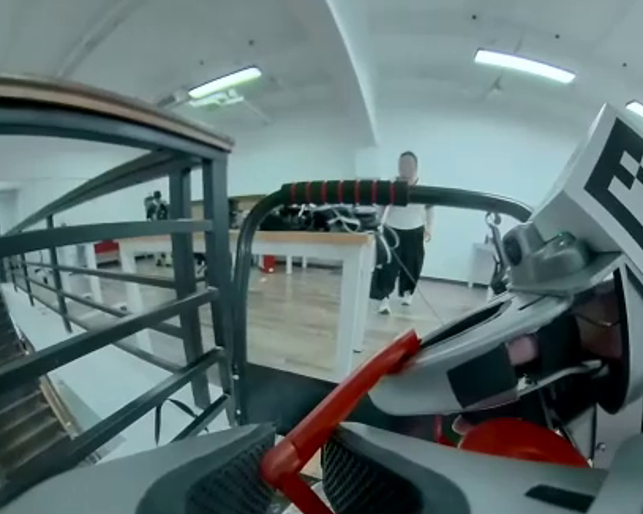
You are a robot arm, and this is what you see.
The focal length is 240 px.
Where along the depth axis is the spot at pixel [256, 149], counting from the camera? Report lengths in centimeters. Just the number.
452.3
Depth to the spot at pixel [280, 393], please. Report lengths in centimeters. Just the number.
36.0
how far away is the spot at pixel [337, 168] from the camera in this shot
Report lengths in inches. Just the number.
164.9
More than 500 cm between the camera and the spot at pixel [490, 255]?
no
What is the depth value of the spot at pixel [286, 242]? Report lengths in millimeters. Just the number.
742
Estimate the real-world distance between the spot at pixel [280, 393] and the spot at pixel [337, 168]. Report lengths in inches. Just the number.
166.6
